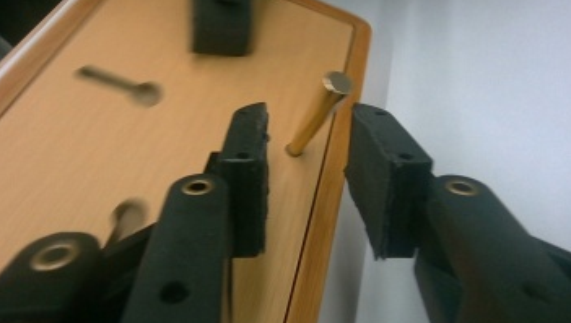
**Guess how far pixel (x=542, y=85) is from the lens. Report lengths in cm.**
13.5 centimetres

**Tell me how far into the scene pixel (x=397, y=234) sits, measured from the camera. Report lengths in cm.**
8.2 centimetres

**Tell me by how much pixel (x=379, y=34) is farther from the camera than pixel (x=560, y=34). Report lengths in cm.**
4.3 centimetres

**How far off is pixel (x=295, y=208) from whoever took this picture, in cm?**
11.4 centimetres

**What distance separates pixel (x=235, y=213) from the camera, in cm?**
8.0 centimetres

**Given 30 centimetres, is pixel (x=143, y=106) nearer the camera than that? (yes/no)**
yes

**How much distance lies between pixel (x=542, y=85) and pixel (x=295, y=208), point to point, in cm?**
10.9 centimetres

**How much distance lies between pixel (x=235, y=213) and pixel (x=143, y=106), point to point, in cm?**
6.5 centimetres

